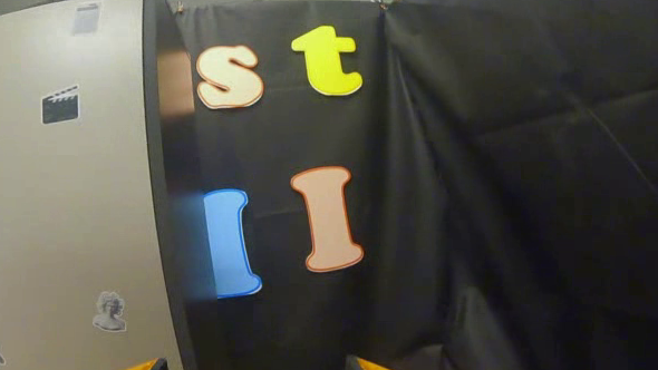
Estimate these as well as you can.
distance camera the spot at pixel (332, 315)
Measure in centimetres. 64.3 centimeters
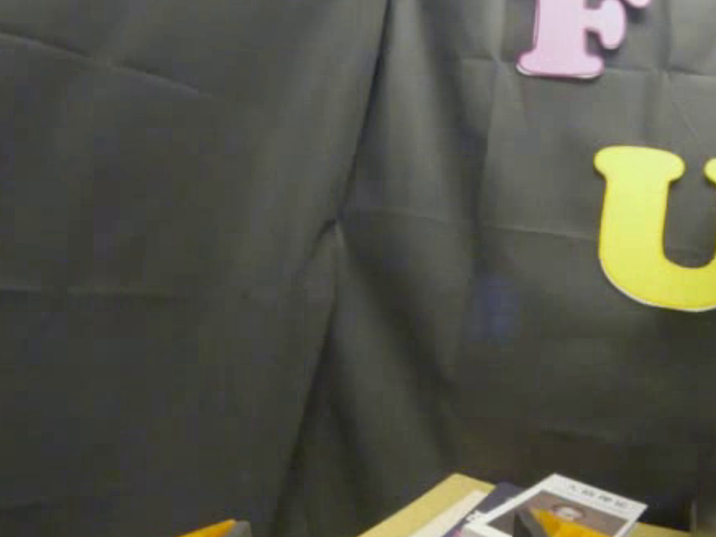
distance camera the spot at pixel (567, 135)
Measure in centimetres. 93.6 centimeters
